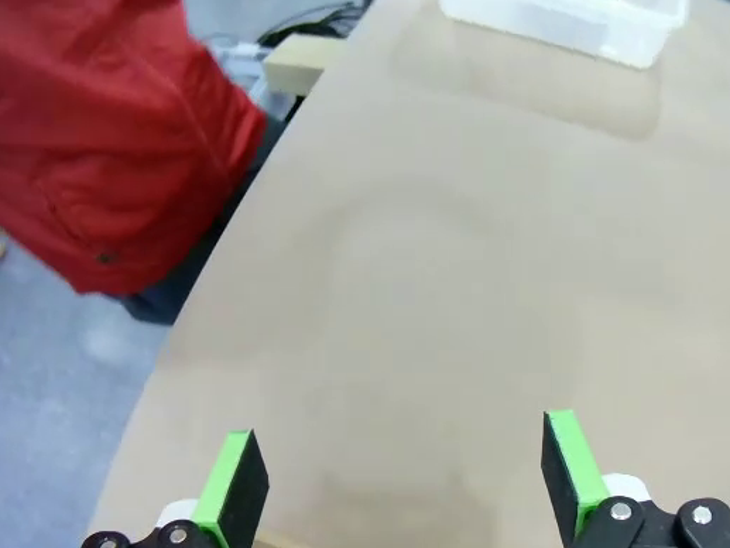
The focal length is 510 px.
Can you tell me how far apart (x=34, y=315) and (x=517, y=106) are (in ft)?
5.97

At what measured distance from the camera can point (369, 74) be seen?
60.2 cm

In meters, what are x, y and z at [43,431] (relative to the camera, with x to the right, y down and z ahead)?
(-1.085, 0.512, 1.424)

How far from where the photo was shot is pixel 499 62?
58.6cm

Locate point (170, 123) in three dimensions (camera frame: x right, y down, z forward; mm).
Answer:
(-224, -172, 542)

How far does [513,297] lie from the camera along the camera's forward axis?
0.45m

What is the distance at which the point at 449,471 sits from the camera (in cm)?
39.2

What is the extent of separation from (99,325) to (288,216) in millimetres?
1368

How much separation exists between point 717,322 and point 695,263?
65mm

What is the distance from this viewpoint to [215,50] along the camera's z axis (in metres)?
1.98

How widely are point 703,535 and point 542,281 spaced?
1.295 feet

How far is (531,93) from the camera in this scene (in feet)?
1.83

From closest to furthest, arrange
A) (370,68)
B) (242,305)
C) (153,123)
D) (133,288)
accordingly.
(242,305) < (153,123) < (370,68) < (133,288)

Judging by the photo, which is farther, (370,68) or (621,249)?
(370,68)

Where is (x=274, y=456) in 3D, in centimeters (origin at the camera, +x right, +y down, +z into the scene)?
(-7.9, 15.6, 41.7)

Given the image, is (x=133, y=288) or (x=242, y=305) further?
(x=133, y=288)

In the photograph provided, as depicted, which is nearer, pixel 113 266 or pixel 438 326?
pixel 438 326

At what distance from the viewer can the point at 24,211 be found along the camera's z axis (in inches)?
20.09

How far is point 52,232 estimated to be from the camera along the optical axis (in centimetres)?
54.4

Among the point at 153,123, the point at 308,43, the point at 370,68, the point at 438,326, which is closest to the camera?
the point at 438,326

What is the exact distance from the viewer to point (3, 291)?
1.72 meters

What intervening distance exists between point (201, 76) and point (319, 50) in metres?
1.16

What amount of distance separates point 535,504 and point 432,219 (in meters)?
0.28
